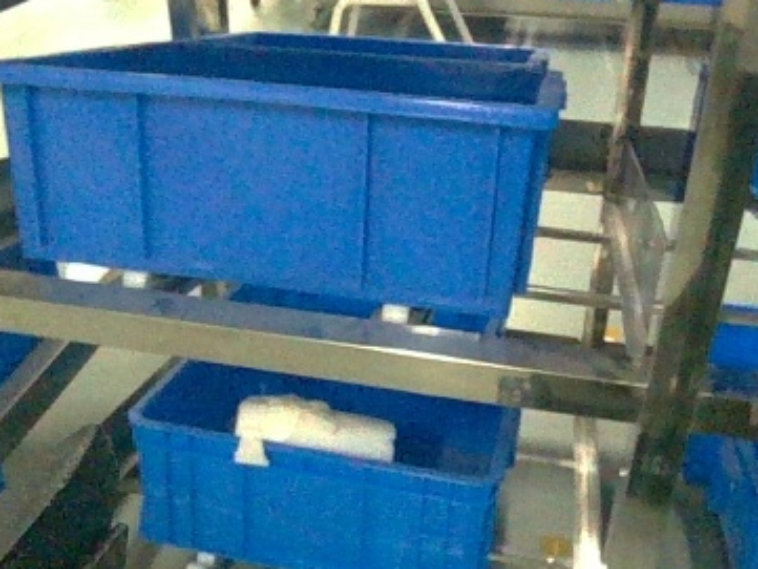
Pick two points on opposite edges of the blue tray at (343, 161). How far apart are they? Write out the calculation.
True size ≈ 44.3 cm
Opposite edges: (7, 119), (540, 187)
Size in pixels = √((540 - 7)² + (187 - 119)²) = 537 px
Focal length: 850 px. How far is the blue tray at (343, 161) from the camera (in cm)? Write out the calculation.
Distance from the camera = focal length · true size / size in pixels = 850 · 44.3 / 537 = 70.1 cm
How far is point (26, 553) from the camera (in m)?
0.077
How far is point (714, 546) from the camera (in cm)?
124.5
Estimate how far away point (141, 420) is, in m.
0.942
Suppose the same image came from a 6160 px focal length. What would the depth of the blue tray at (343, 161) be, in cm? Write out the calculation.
Distance from the camera = focal length · true size / size in pixels = 6160 · 44.3 / 537 = 508.2 cm
